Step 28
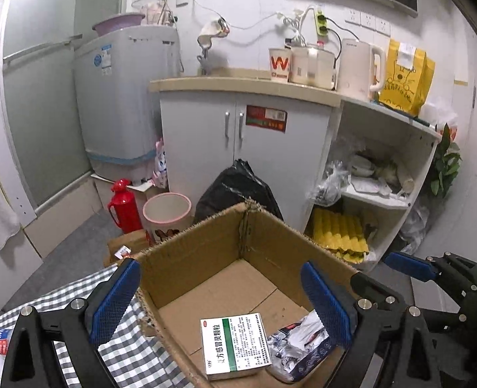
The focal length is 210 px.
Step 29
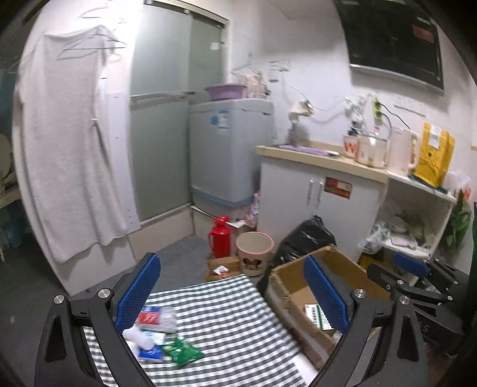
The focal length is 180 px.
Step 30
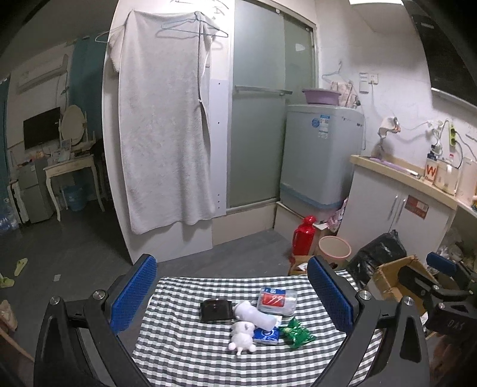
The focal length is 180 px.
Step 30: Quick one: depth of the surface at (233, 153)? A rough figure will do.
I'd say 1203 mm.
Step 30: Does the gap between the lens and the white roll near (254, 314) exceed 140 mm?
yes
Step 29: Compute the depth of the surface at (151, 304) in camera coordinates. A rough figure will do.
Depth: 387 mm.
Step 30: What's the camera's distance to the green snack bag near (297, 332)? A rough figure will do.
Around 301 mm.
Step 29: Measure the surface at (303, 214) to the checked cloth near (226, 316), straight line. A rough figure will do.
My estimate is 760 mm.
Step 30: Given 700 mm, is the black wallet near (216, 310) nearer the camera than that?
yes
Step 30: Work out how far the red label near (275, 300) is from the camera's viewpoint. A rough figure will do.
358 mm from the camera.
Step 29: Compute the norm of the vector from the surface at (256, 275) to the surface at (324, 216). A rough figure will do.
~564 mm
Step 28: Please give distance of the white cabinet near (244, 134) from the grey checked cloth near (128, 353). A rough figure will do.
About 739 mm apart.
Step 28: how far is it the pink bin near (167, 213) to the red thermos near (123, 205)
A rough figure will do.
About 213 mm apart.
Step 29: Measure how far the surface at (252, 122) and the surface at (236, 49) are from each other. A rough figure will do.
roughly 955 mm
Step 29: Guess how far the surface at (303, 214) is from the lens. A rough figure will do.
That's 985 mm.
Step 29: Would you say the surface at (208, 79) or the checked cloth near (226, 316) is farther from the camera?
The surface at (208, 79), it's more distant.
